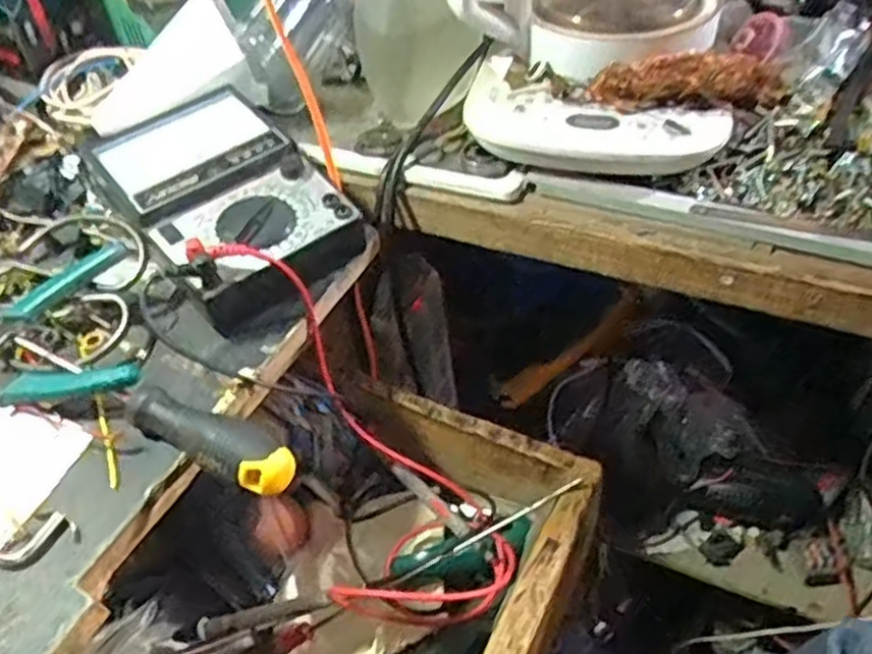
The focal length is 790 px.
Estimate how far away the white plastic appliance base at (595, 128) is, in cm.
50.4
